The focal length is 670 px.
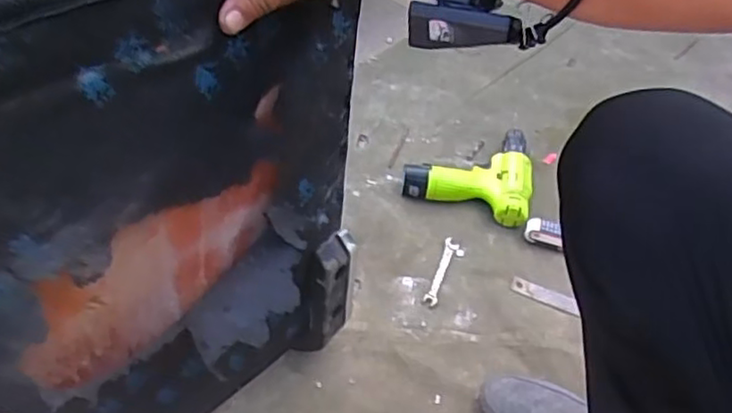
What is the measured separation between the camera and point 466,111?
1.085 m

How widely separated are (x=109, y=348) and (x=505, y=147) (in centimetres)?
66.7

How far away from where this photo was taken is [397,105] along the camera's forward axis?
3.573ft

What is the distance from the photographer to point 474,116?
1079mm

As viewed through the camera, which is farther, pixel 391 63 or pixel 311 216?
pixel 391 63

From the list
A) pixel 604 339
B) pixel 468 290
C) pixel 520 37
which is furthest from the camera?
pixel 468 290

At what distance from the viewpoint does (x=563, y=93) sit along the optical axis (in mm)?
1094

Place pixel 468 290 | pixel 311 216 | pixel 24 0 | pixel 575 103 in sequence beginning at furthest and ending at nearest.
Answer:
1. pixel 575 103
2. pixel 468 290
3. pixel 311 216
4. pixel 24 0

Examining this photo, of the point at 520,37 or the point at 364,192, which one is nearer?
the point at 520,37

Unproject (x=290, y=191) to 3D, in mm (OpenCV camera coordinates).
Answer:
(-66, -13, 587)

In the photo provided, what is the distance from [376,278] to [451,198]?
0.171m

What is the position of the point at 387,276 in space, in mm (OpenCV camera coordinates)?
(29, 93, 889)

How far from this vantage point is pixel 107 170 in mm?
416

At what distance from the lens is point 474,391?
2.573ft

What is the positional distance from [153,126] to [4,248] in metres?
0.114

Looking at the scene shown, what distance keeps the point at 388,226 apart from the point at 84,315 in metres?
0.527

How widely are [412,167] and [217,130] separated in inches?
19.88

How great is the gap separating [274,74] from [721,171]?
313 mm

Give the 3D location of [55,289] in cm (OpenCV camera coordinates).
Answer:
(-20.6, 5.5, 44.2)

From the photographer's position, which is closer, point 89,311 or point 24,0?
point 24,0

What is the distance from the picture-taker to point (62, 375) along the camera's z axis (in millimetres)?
485

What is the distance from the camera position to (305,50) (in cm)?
50.3

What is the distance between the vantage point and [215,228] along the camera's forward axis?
0.537 metres
